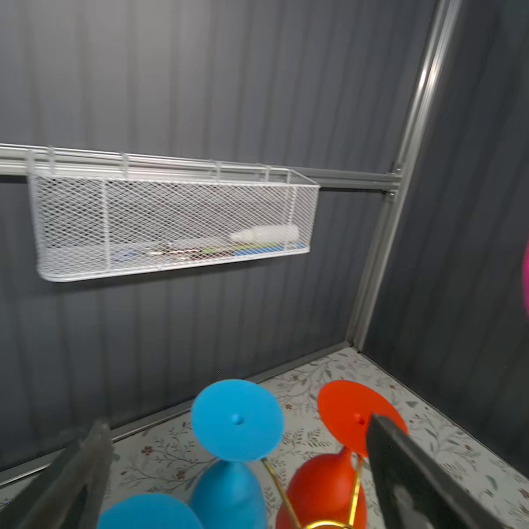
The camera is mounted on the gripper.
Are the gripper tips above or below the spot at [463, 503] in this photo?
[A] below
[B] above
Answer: [B]
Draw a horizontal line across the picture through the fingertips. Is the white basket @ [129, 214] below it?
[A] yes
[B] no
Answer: [B]
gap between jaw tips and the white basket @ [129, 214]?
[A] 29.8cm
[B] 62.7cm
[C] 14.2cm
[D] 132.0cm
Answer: [A]
